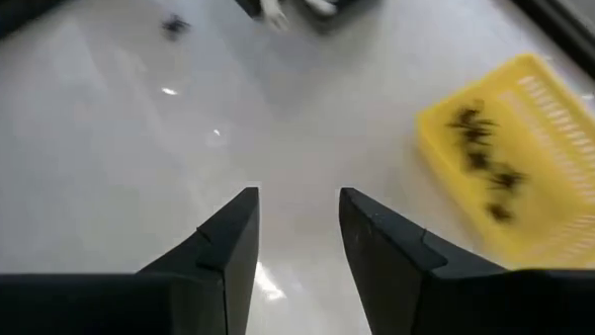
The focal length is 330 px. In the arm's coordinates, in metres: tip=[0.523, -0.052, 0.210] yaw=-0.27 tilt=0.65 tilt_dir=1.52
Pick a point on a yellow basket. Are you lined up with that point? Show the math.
Yellow basket: pixel (535, 214)
Going straight down, the gripper lands at: (323, 230)
Gap right in the picture ≈ 0.183 m
Gap up in the picture ≈ 0.012 m
Picture right, in the arm's axes = (cos(yaw), sin(yaw)) = (cos(-0.27), sin(-0.27)) = (0.964, -0.267)
Picture up, in the arm's axes = (-sin(yaw), cos(yaw)) = (0.267, 0.964)
Move = gap right × picture right + gap up × picture up = 0.183 × (0.964, -0.267) + 0.012 × (0.267, 0.964) = (0.180, -0.037) m
New position = tip + move = (0.523, -0.052) + (0.180, -0.037) = (0.703, -0.089) m
Distance to move = √(0.180² + (-0.037)²) = 0.184 m
Lined up (within 0.02 m)? 0.184 ≥ 0.02, so no
